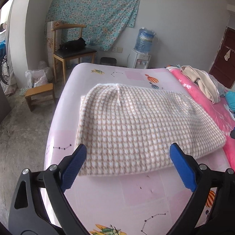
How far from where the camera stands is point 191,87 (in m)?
0.524

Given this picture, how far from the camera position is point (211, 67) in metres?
1.908

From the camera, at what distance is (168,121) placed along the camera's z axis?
26.9 centimetres

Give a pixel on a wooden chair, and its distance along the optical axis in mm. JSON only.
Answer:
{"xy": [71, 50], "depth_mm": 908}

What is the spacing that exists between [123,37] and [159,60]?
80.0 cm

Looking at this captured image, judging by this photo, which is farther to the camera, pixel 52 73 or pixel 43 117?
pixel 52 73

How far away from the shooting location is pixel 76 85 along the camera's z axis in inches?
16.24

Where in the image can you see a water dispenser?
[142,54]

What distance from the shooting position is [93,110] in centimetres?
27.7

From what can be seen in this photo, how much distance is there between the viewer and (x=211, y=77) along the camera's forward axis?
692mm

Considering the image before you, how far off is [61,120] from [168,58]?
215.2 cm

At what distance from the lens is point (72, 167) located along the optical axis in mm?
84

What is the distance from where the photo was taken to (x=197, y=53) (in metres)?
1.657

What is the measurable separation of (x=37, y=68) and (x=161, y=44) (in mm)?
1958

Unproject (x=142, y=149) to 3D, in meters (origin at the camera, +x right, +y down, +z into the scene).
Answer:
(0.052, 0.069, 0.229)

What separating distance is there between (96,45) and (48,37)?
0.745m

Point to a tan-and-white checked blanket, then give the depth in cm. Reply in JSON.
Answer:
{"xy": [136, 124], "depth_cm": 25.6}

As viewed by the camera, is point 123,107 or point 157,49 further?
point 157,49

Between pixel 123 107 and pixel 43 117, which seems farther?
pixel 43 117

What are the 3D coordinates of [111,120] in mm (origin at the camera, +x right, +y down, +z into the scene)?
(-15, 7, 258)

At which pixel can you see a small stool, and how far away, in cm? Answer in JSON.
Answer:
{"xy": [39, 94], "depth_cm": 79.8}
